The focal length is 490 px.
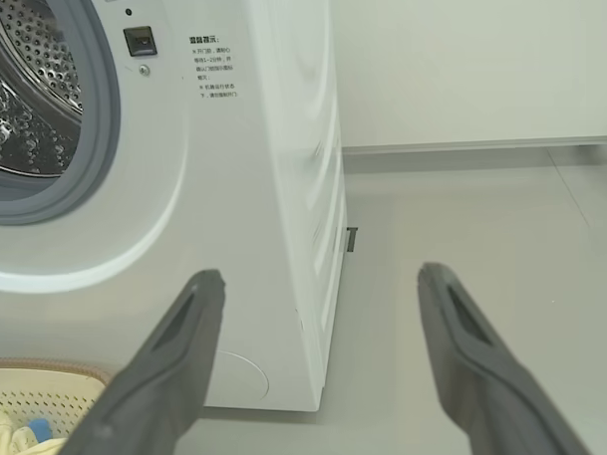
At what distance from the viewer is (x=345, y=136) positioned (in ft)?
3.455

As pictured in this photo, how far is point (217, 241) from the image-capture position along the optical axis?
0.448 metres

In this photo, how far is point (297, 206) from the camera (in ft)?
1.506

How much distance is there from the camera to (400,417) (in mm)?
594

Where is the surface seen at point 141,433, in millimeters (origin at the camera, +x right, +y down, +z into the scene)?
(-24, 30, 72)

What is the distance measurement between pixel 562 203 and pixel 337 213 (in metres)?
0.476

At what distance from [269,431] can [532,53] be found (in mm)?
814

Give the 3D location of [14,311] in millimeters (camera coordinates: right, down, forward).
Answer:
(-321, 93, 553)

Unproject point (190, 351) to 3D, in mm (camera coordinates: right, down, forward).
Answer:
(-20, 22, 88)

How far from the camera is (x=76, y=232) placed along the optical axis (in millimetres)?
497

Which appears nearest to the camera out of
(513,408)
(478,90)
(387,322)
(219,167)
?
(513,408)

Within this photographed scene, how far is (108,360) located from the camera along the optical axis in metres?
0.583

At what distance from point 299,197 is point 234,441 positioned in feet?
1.070

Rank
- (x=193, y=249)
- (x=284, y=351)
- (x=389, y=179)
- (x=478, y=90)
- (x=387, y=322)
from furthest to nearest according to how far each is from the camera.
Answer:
(x=389, y=179) → (x=478, y=90) → (x=387, y=322) → (x=284, y=351) → (x=193, y=249)

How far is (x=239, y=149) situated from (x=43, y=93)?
43.6 cm

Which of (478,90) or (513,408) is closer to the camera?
(513,408)

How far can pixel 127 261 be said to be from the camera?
1.603 feet

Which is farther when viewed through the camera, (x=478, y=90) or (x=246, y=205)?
(x=478, y=90)

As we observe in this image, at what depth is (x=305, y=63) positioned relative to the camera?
503 millimetres

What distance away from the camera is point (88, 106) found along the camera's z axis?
40.5 cm

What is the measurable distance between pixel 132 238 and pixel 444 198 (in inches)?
27.00

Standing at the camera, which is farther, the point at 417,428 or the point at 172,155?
the point at 417,428

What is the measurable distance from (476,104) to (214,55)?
0.767m
